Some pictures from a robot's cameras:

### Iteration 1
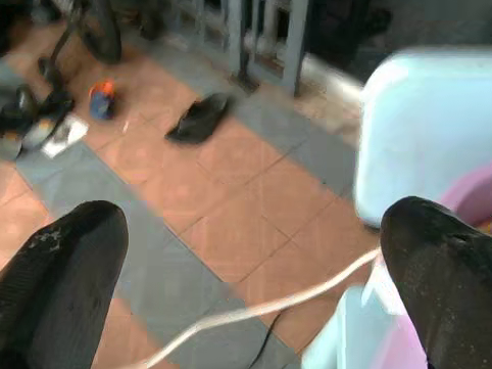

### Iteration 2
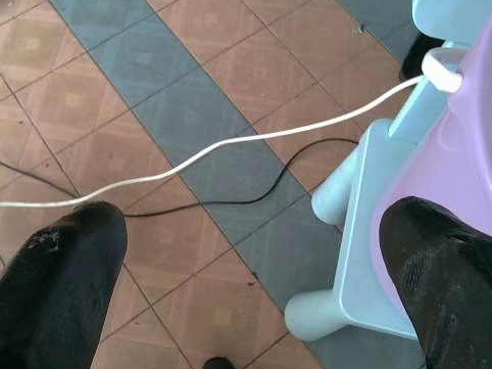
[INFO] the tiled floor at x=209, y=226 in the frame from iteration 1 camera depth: 0.953m
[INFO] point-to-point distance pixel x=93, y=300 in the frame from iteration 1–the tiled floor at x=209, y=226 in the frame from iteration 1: 0.879m
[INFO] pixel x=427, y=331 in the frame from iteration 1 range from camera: 0.083m
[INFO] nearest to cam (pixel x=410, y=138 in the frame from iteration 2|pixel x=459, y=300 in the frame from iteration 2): pixel x=459, y=300 in the frame from iteration 2
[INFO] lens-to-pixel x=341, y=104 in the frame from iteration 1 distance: 1.174m
